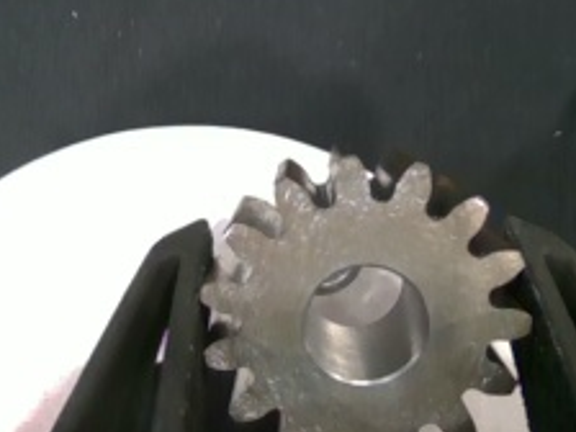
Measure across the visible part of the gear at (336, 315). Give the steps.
Actual span ~ 3.5 cm
Opposite edges: (218, 320), (503, 308)
Span in pixels = sqrt((503 - 218)**2 + (320 - 308)**2) = 285 px
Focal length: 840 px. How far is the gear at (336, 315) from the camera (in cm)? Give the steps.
Depth = focal length * actual span / span in pixels = 840 * 3.5 / 285 = 10.3 cm
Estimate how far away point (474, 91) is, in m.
0.160
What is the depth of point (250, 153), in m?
0.154
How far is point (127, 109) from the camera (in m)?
0.161
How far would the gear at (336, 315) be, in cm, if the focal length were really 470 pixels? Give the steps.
Depth = focal length * actual span / span in pixels = 470 * 3.5 / 285 = 5.8 cm
